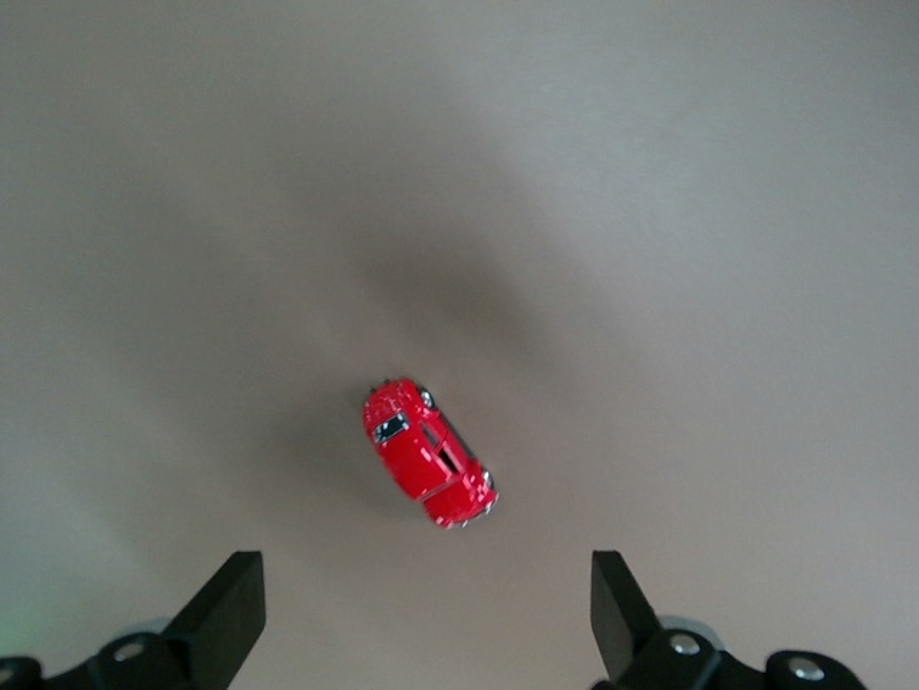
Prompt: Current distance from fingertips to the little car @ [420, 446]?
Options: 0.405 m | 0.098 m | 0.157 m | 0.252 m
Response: 0.157 m

